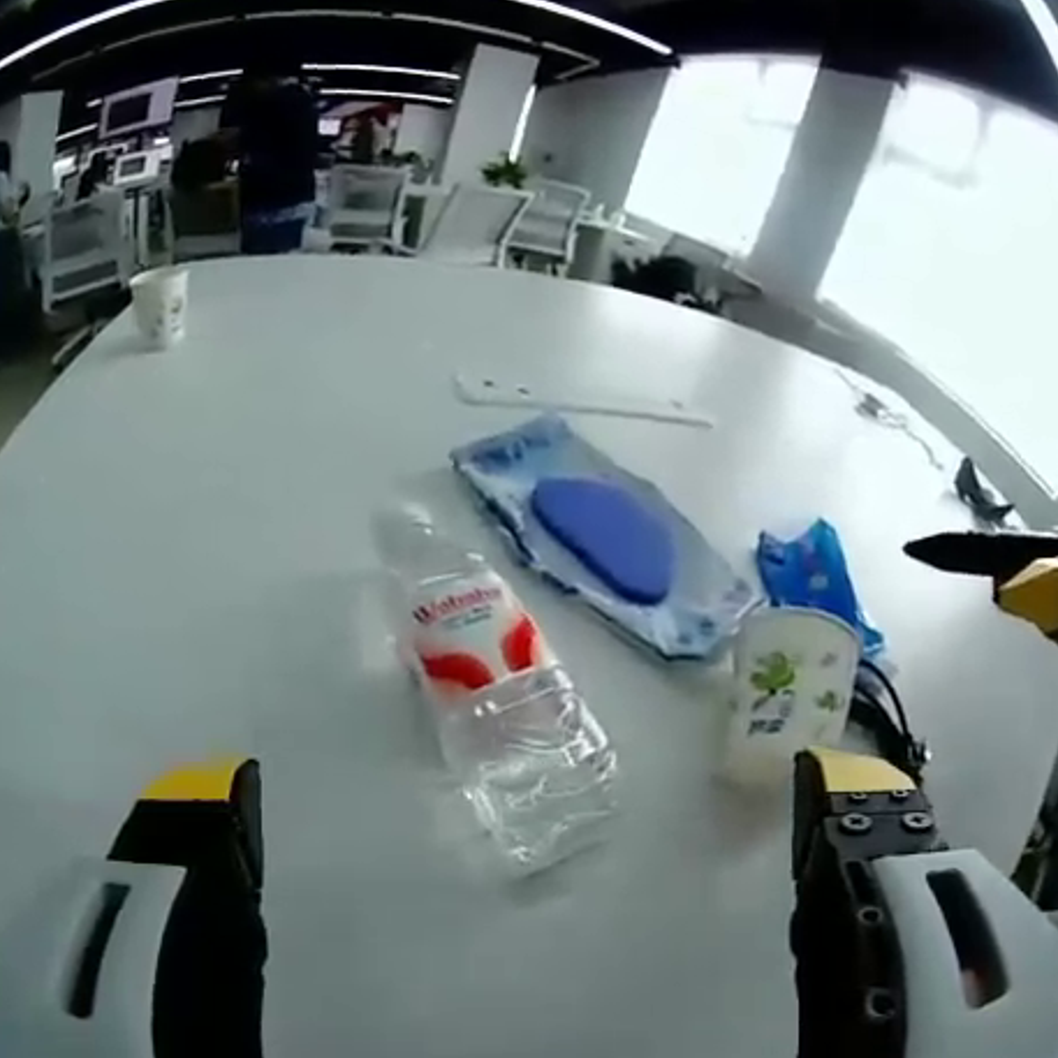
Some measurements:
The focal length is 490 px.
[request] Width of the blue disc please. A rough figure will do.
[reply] 11 cm.
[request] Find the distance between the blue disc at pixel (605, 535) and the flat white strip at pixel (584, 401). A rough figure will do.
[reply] 22 cm.
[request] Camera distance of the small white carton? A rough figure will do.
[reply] 19 cm.
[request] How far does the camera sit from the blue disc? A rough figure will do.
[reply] 31 cm.
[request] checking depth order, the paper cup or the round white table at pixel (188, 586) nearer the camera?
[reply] The round white table.
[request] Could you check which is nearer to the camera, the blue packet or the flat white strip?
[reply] The blue packet.
